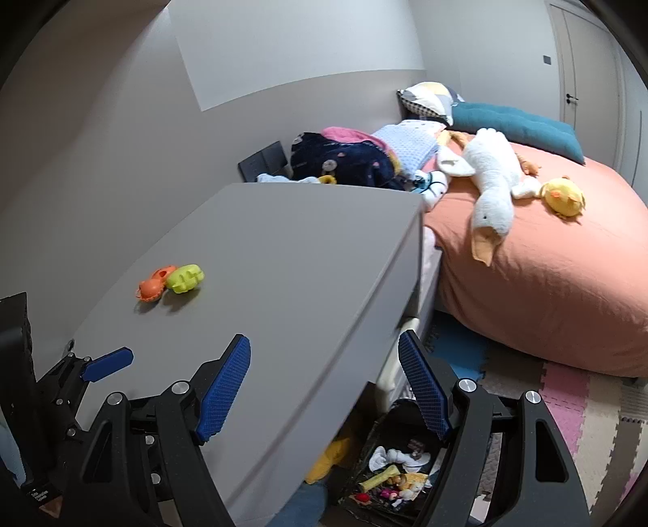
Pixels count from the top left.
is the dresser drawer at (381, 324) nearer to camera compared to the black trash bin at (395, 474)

Yes

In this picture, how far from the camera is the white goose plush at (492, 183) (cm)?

Maybe 67.8cm.

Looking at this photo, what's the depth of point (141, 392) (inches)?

Around 8.1in.

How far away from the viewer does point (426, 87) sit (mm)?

Its depth is about 1355mm.

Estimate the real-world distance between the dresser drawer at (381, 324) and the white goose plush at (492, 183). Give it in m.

They're about 0.732m apart.

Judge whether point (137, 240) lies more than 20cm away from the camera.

Yes

